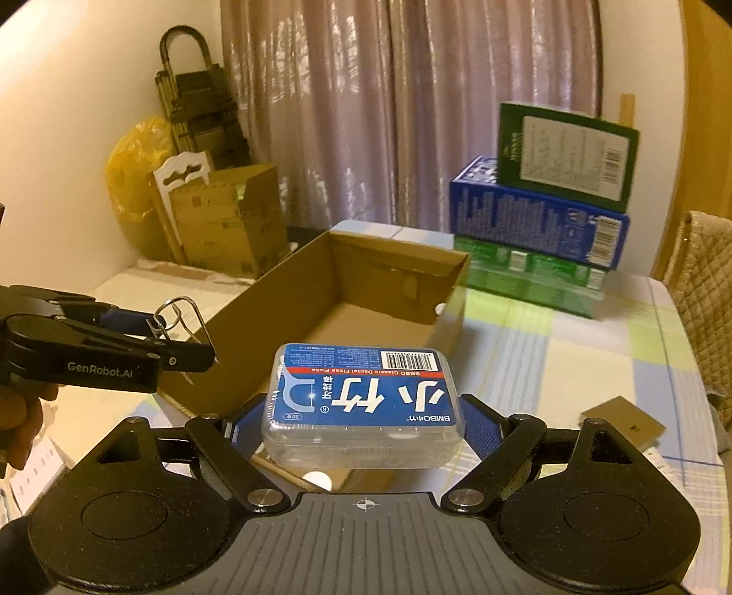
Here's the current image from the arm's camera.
[request] Depth-wise, how much farther is the point at (251,207) than the point at (207,471) in centimetres? Tell me briefly.
[reply] The depth of the point at (251,207) exceeds that of the point at (207,471) by 107.8 centimeters.
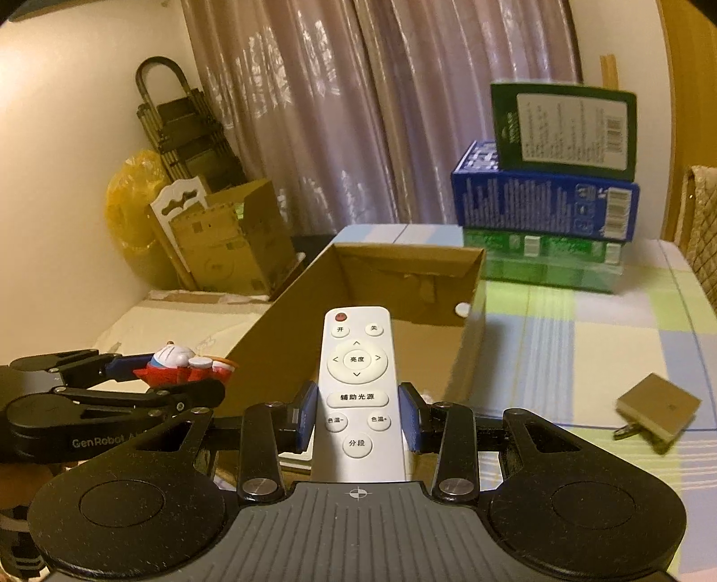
[request] Depth-wise, how much farther is the point at (430,207) than the point at (521,447) in centimetres? Tell me briefly.
[reply] The depth of the point at (430,207) exceeds that of the point at (521,447) by 147.0 centimeters.
